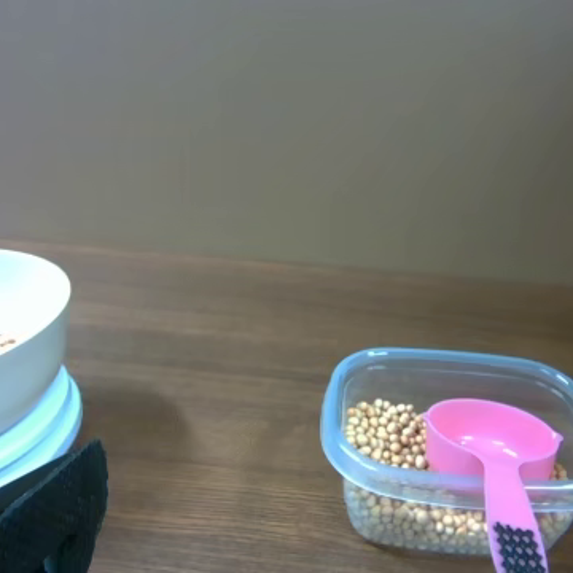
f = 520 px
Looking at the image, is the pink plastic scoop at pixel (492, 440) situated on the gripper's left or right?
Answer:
I'm going with right.
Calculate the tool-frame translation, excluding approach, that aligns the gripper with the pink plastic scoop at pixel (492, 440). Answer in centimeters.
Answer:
Go 8.1 centimeters right and 14.5 centimeters down.
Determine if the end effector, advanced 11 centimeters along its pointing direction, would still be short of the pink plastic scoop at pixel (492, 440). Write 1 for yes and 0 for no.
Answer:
1
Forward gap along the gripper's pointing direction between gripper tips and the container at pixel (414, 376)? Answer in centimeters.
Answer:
21.7 centimeters.
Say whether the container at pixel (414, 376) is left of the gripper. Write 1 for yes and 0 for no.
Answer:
0
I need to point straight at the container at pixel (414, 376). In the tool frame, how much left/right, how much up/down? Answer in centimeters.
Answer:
Go 3.7 centimeters right and 12.7 centimeters down.
